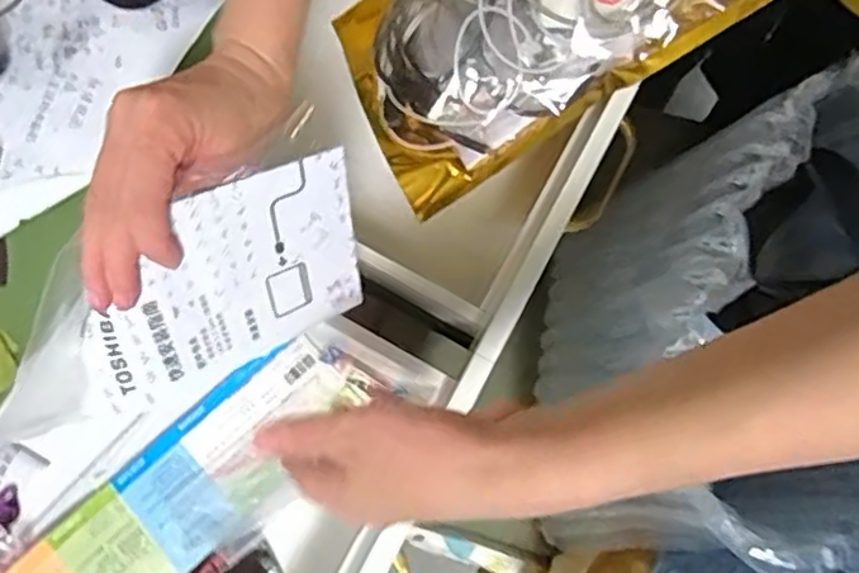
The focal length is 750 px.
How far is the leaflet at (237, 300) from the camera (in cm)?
36.9
